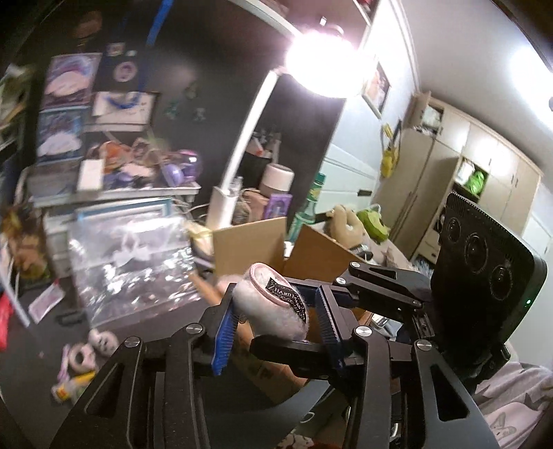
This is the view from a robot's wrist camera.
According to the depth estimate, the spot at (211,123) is 518 millimeters from the camera.
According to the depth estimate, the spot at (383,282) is 142 millimeters from the camera.
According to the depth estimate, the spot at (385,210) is 2480 millimeters from the camera.
